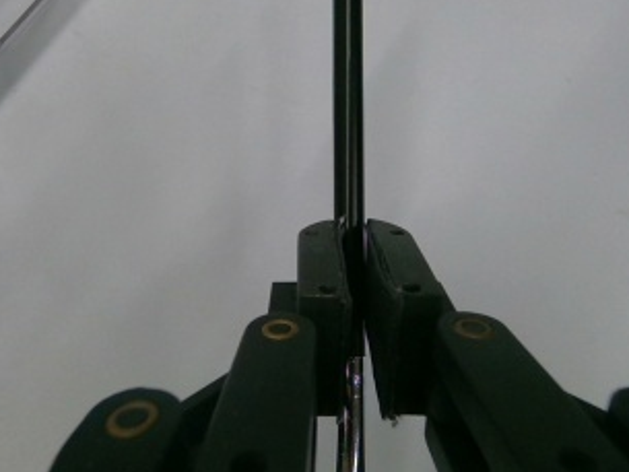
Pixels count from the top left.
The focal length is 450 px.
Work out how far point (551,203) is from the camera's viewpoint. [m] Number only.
0.156
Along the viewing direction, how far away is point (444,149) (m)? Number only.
0.161
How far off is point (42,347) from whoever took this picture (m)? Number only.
0.146
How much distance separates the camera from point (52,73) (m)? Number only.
0.168
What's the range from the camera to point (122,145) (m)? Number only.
0.162
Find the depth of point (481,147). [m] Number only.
0.161
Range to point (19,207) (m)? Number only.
0.157
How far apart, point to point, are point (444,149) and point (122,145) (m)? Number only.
0.117
